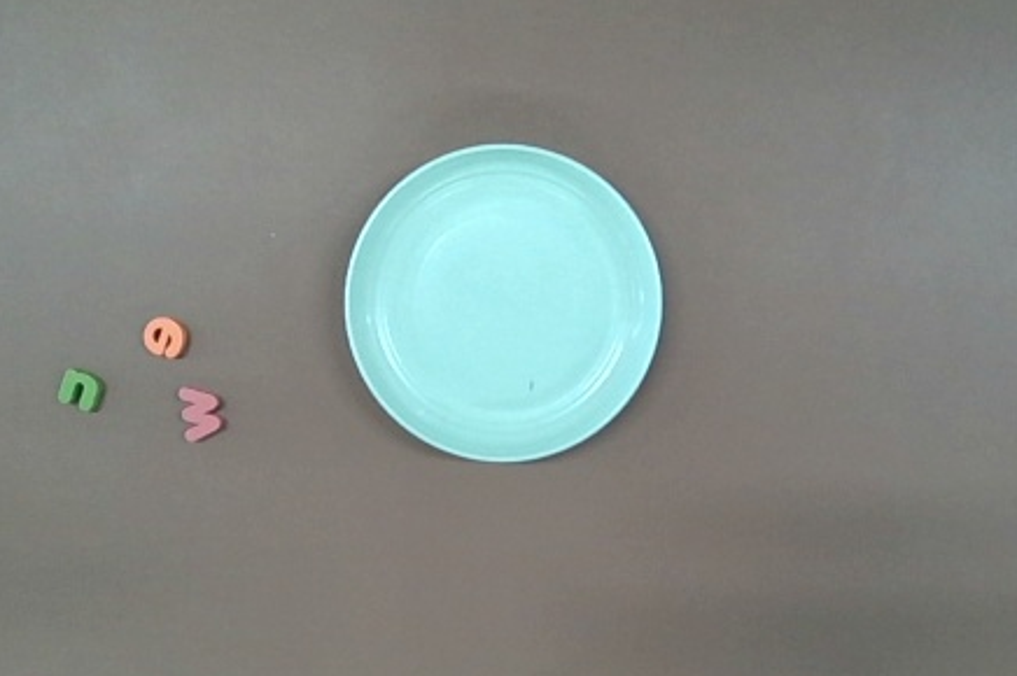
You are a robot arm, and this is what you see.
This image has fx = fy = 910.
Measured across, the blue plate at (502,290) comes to 0.198 metres.
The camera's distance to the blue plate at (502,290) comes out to 0.586 metres.
